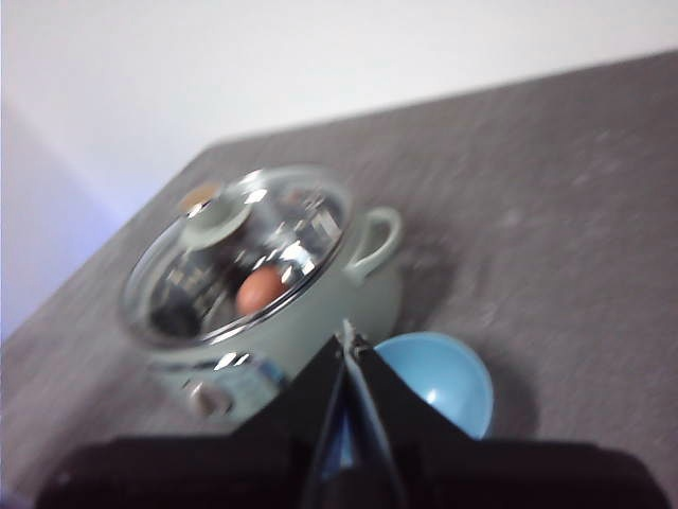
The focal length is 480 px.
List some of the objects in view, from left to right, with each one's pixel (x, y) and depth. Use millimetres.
1. light green pot: [230, 380]; 369 mm
2. glass pot lid: [238, 252]; 534 mm
3. brown egg: [263, 285]; 474 mm
4. blue bowl: [441, 369]; 383 mm

